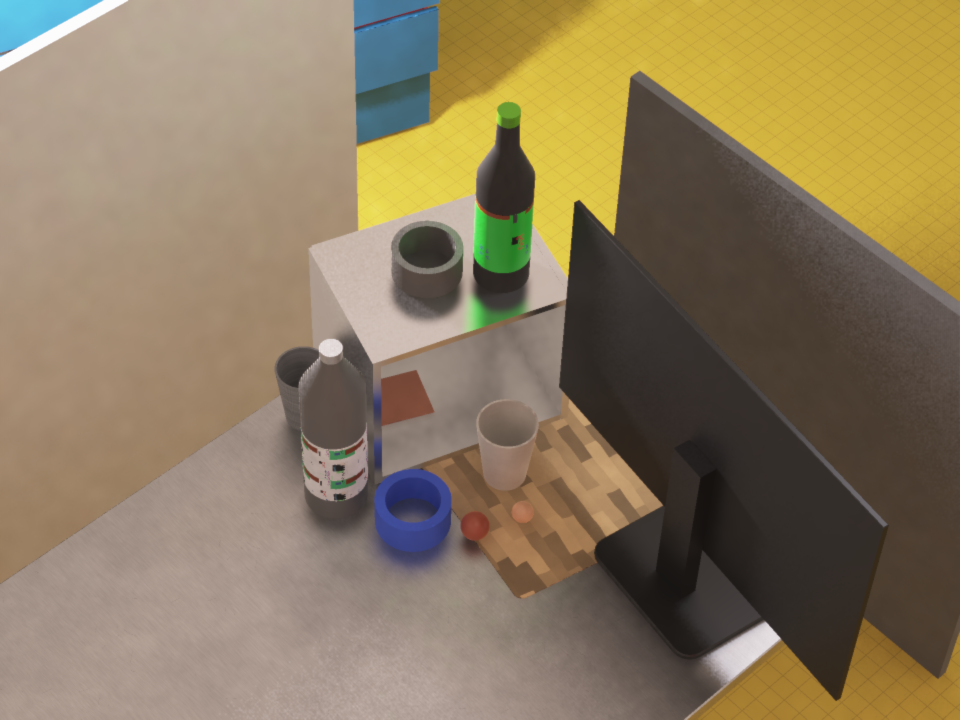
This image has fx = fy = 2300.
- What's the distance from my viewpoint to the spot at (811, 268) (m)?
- 3.39 meters.
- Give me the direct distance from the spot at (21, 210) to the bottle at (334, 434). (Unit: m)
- 0.56 meters.
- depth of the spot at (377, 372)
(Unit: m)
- 3.00 meters.
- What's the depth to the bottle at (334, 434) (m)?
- 3.01 meters.
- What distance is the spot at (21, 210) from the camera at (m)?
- 3.18 meters.
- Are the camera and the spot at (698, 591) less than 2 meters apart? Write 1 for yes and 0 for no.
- 0
